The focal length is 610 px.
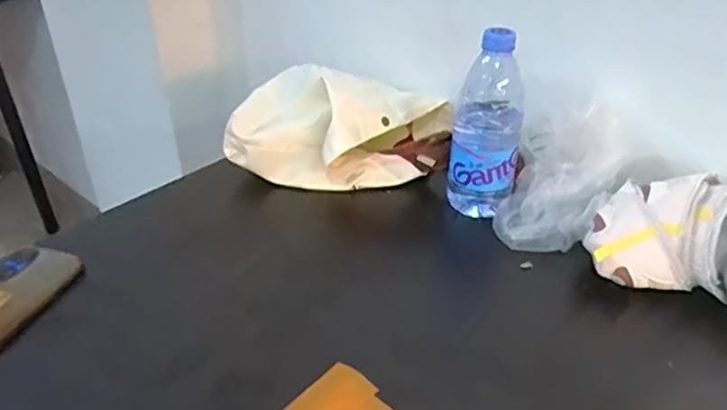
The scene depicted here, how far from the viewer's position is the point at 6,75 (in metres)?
1.622

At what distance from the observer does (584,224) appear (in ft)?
1.891

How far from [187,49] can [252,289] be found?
0.640 m

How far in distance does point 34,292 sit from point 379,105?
0.411 metres

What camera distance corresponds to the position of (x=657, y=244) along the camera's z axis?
0.534 m

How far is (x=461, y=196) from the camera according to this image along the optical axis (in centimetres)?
68.1

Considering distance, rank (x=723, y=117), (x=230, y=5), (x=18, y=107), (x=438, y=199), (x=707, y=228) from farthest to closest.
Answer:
(x=18, y=107) → (x=230, y=5) → (x=438, y=199) → (x=723, y=117) → (x=707, y=228)

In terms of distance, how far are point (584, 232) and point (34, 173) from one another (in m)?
1.829

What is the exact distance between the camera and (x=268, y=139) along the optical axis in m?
0.677

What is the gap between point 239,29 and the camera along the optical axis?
3.274 ft

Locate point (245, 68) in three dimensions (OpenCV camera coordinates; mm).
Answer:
(-195, -227, 1008)

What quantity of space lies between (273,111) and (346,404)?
388 millimetres

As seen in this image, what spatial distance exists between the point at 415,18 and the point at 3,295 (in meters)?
0.723

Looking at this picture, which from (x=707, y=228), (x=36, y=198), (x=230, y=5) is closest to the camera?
(x=707, y=228)

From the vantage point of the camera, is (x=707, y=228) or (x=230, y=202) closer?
(x=707, y=228)

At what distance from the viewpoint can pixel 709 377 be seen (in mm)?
513

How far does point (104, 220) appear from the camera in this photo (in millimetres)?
654

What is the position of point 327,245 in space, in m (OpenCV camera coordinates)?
(-0.040, 0.045, 0.674)

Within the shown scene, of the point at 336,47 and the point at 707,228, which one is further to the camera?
the point at 336,47

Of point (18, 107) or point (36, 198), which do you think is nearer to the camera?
point (18, 107)

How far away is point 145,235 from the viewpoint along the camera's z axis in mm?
648

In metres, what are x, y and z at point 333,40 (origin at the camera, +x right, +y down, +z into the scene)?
(-0.050, -0.272, 1.005)

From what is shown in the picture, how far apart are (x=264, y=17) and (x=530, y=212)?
58.5 centimetres
